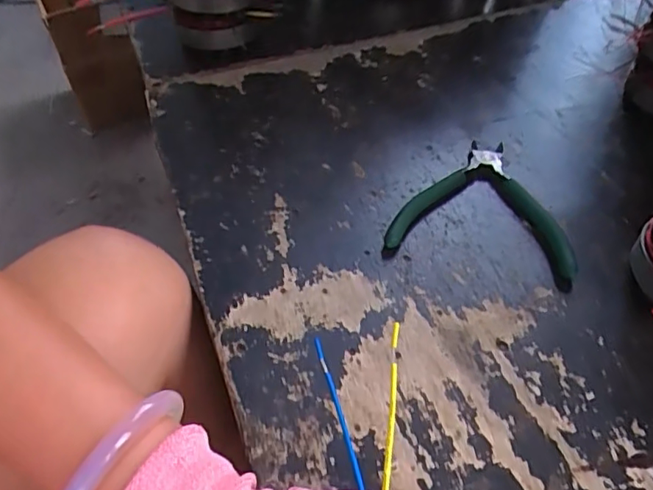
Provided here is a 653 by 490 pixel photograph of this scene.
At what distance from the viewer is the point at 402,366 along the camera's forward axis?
33.7cm

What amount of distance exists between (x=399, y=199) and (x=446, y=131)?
92 millimetres

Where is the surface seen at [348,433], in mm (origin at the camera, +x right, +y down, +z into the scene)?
(12, 104, 305)

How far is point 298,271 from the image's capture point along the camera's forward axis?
386 mm

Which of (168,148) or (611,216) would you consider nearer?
(611,216)

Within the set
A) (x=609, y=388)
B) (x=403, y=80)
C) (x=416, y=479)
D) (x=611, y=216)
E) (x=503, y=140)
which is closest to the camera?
(x=416, y=479)

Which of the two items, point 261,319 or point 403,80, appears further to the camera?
point 403,80

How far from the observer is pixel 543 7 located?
2.146ft

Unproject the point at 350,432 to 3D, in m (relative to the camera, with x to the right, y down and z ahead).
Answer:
(0.013, 0.104, 0.306)

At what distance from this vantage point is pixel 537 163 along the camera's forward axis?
1.553 feet

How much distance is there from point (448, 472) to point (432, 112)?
325mm

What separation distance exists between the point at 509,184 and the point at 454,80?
0.546 ft

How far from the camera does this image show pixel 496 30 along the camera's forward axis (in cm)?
61.1

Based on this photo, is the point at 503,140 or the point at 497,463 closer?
the point at 497,463

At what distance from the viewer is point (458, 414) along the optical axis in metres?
0.315

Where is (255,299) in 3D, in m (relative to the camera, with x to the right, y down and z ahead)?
(-0.048, 0.036, 0.370)

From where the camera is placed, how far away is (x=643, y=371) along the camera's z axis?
33.2 cm

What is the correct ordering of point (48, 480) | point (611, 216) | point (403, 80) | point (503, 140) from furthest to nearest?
point (403, 80)
point (503, 140)
point (611, 216)
point (48, 480)

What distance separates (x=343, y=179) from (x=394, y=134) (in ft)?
0.260

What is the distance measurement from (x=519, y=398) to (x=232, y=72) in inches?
16.44

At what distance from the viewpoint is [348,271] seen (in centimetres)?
38.7

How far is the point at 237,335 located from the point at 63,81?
159.4 centimetres

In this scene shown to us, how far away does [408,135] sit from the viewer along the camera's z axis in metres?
0.490
